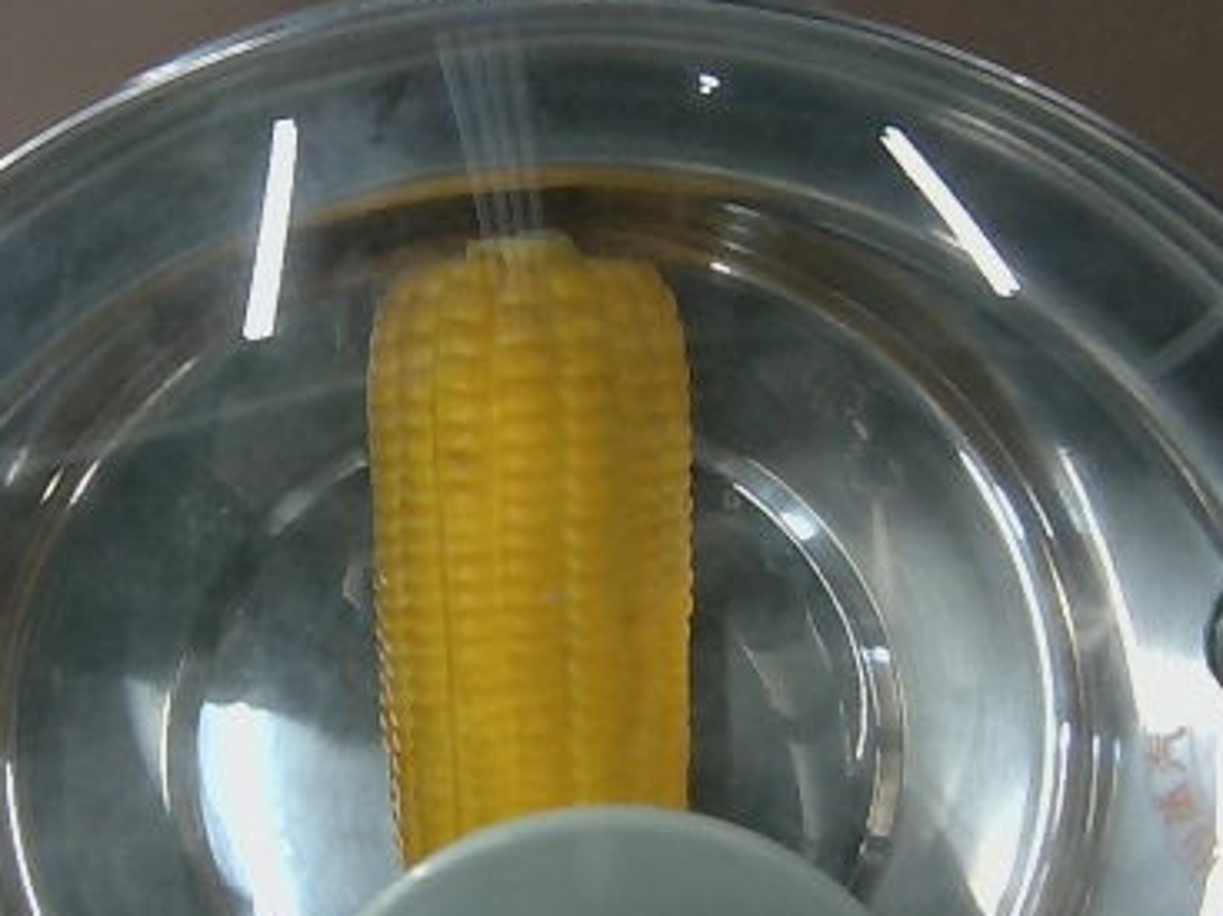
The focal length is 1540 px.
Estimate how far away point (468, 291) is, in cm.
22.4
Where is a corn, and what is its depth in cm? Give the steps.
Pixel: (528, 371)
Edges: (378, 551), (691, 538)
Span in pixels = sqrt((691 - 378)^2 + (551 - 538)^2) = 313 px
Physical span: about 4.8 cm
Depth = focal length * physical span / span in pixels = 1540 * 4.8 / 313 = 23.6 cm
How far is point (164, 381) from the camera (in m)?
0.230
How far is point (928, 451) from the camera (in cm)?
26.1
